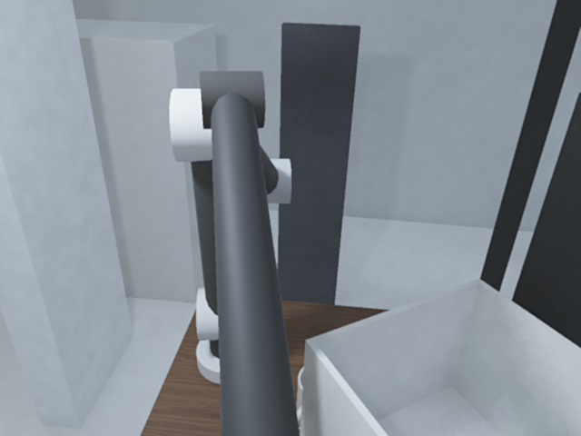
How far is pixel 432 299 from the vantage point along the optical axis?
0.641 metres

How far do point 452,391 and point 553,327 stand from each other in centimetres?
19.2

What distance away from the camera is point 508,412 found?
67.7 centimetres

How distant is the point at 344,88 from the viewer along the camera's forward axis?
1542mm

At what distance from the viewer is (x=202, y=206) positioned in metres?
0.595

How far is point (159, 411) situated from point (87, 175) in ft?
3.077

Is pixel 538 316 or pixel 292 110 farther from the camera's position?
pixel 292 110

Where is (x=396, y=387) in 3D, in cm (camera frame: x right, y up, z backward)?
(16.2, -25.9, -69.8)

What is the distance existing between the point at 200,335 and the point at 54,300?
0.780 meters

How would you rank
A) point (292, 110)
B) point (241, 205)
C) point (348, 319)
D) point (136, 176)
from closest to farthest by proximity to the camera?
point (241, 205) < point (348, 319) < point (292, 110) < point (136, 176)

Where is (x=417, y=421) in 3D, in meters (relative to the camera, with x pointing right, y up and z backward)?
(0.199, -0.320, -0.717)

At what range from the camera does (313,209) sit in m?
1.770

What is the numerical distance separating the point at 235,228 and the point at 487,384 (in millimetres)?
574

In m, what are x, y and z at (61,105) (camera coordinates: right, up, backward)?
(-0.637, 0.311, -1.267)

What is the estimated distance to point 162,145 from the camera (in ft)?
5.688

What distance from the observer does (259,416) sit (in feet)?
0.771

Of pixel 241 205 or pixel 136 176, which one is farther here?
pixel 136 176

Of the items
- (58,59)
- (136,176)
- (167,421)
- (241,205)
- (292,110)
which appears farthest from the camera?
(136,176)

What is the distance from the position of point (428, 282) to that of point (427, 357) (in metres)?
1.656

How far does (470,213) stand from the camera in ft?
9.032

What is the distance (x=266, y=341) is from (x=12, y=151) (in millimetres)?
1072

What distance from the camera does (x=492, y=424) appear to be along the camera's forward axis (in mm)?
712

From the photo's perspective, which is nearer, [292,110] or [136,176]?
[292,110]
